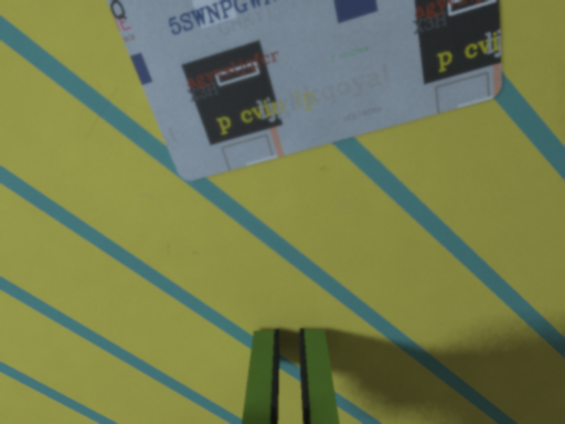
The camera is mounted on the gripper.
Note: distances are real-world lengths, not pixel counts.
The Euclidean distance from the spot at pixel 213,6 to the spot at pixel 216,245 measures 63 mm.
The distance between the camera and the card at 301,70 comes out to 84 mm.
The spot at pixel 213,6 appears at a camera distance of 79 mm.
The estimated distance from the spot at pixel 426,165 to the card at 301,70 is 42 mm.
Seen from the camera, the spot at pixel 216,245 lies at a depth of 104 mm.
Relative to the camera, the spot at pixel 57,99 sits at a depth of 88 mm.
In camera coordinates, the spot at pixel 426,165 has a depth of 93 mm.
